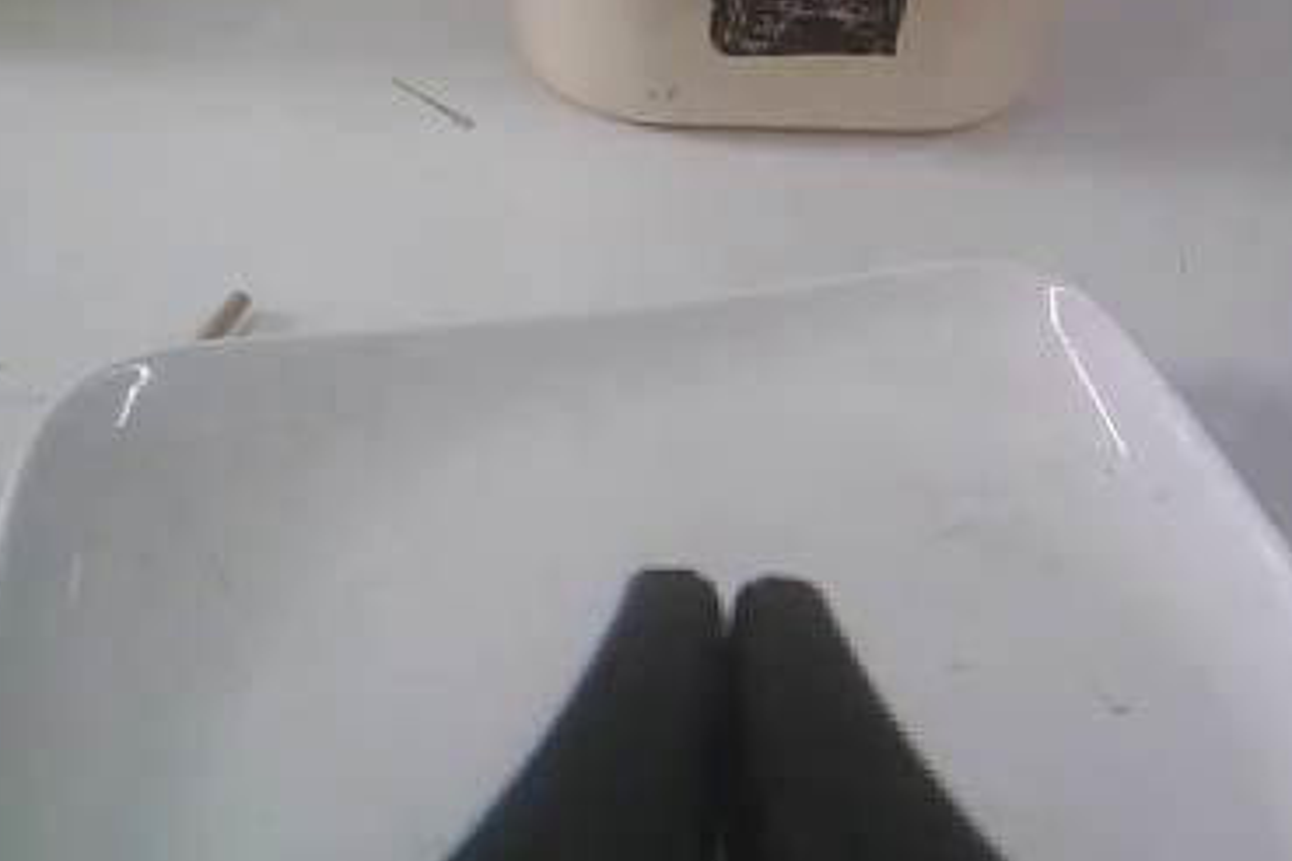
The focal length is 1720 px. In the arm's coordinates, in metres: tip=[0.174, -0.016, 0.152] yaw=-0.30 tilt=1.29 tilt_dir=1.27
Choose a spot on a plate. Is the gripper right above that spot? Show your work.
Plate: pixel (484, 512)
Going straight down, the gripper lands: below the image
Error right in the image: about -0.044 m
Error up in the image: about 0.181 m
Image right, in the arm's axes = (cos(yaw), sin(yaw)) = (cos(-0.30), sin(-0.30)) = (0.955, -0.296)
Image up, in the arm's axes = (-sin(yaw), cos(yaw)) = (0.296, 0.955)
Move = error right * image right + error up * image up = -0.044 * (0.955, -0.296) + 0.181 * (0.296, 0.955) = (0.012, 0.186) m
Goal = tip + move = (0.174, -0.016) + (0.012, 0.186) = (0.186, 0.170) m
Length of the move = sqrt(0.012^2 + 0.186^2) = 0.186 m
Lined up (within 0.02 m)? 0.186 >= 0.02, so no
